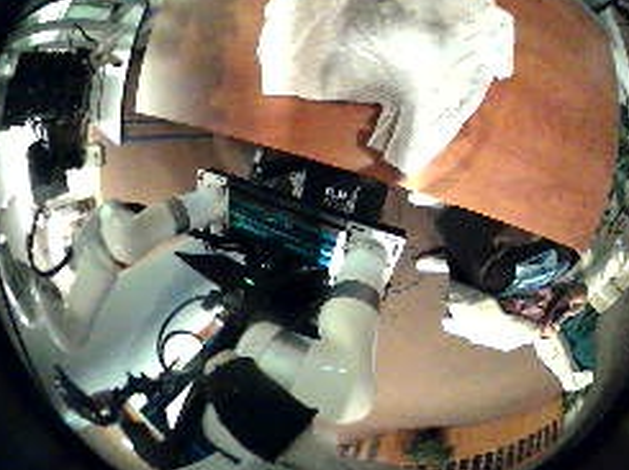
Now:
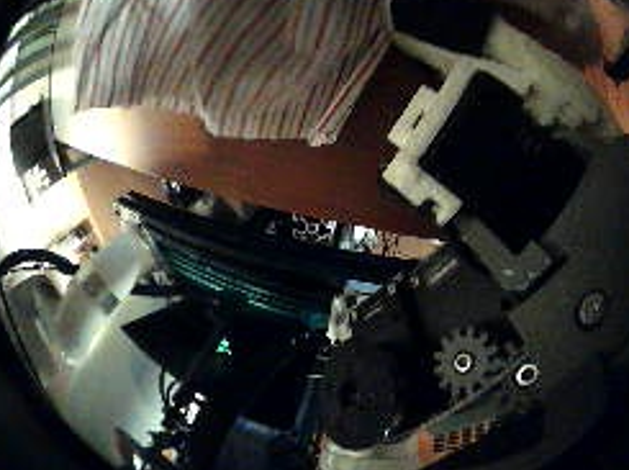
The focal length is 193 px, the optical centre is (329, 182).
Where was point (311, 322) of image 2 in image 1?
[321, 260]
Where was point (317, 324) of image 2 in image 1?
[324, 262]
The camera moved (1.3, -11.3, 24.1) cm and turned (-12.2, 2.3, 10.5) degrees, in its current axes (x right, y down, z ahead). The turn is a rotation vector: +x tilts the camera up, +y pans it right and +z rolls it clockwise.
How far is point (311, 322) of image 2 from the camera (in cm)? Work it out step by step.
In image 1: (321, 260)
Lens distortion: too large to triangulate
Depth: about 24.5 cm
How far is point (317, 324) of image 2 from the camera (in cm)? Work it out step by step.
In image 1: (324, 262)
Lens distortion: too large to triangulate
Depth: about 24.6 cm
